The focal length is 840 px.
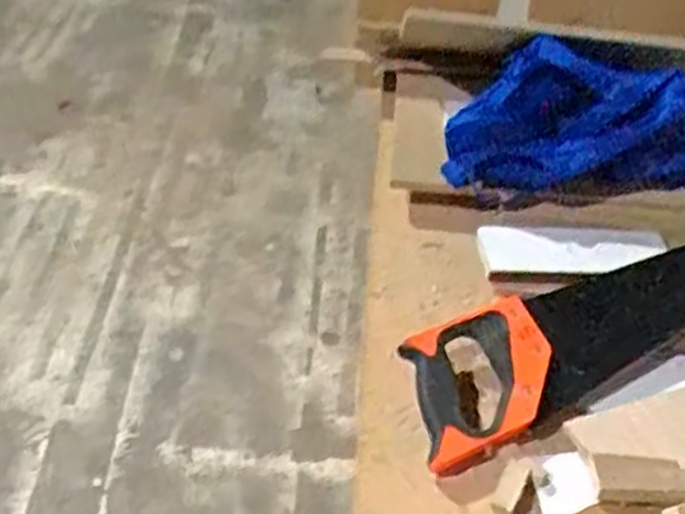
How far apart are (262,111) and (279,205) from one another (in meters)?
0.262

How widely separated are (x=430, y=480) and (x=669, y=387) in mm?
238

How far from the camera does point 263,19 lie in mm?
2368

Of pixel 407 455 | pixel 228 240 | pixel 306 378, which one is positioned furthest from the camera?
pixel 228 240

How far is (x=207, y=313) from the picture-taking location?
1.818 meters

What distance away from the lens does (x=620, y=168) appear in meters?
0.824

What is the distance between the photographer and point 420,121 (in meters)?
0.869

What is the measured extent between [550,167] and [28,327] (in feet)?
4.332

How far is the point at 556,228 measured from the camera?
83.1 cm

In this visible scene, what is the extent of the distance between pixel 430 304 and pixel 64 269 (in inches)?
49.60

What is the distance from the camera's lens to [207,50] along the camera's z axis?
2324mm

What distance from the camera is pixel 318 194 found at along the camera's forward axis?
206.1 cm

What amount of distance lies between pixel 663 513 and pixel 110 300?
1402 millimetres

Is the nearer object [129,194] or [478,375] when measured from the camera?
[478,375]

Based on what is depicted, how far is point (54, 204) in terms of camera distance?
2005 mm

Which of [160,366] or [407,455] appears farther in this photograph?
[160,366]

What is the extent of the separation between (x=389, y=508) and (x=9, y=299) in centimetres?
138.3

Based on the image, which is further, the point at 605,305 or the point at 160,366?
the point at 160,366

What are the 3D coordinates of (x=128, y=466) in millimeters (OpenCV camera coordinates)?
(-404, 394, 1602)

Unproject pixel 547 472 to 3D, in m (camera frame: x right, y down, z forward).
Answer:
(0.167, 0.176, 0.687)

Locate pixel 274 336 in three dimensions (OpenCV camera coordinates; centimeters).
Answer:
(-14.2, 16.6, 177.4)

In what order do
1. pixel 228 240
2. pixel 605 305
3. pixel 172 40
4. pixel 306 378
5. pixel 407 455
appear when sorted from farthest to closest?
pixel 172 40, pixel 228 240, pixel 306 378, pixel 605 305, pixel 407 455

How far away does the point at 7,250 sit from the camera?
193.6cm
